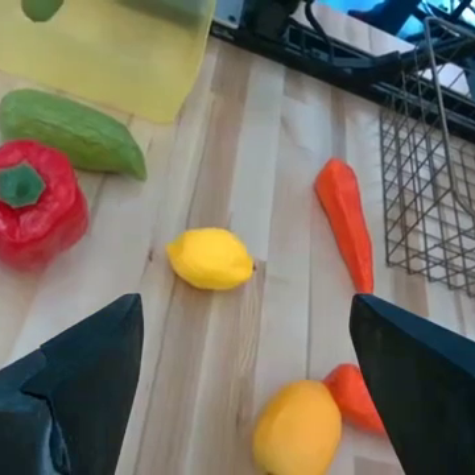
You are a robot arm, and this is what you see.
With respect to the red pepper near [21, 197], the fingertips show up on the right side of the frame.
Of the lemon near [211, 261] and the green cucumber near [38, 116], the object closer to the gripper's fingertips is the lemon.
